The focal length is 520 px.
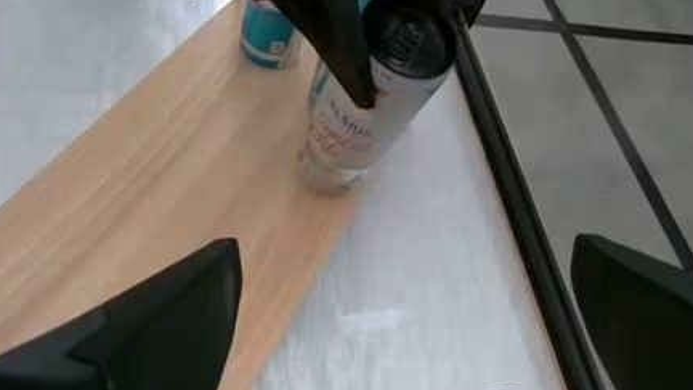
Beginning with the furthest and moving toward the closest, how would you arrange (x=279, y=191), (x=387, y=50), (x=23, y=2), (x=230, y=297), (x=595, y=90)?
(x=595, y=90)
(x=23, y=2)
(x=279, y=191)
(x=387, y=50)
(x=230, y=297)

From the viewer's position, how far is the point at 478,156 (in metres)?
0.526

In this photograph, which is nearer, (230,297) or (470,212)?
(230,297)

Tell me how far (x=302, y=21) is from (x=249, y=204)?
6.33 inches

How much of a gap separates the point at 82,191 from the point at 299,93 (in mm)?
184

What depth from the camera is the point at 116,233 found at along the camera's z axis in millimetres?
341

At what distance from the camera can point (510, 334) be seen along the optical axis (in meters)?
0.435

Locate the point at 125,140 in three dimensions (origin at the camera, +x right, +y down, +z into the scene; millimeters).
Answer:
(-161, -40, 376)

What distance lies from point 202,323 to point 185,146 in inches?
12.50

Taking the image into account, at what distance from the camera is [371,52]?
10.14 inches

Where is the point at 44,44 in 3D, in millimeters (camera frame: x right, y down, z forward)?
(-273, -136, 461)

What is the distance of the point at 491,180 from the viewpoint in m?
0.515

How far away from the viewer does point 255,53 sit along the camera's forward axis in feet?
1.411

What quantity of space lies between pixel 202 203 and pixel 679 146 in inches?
85.83

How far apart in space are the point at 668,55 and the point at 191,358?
2.784 metres

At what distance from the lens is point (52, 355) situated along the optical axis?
0.202 ft

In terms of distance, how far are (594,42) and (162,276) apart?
8.217 feet

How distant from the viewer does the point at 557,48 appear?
2.131 m

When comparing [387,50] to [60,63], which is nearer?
[387,50]

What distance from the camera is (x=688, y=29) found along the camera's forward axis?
249.2 centimetres

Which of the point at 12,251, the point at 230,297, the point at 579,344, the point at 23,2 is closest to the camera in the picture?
the point at 230,297

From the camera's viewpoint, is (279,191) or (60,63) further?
(60,63)

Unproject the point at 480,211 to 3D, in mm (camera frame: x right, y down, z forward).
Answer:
(128, 15, 492)
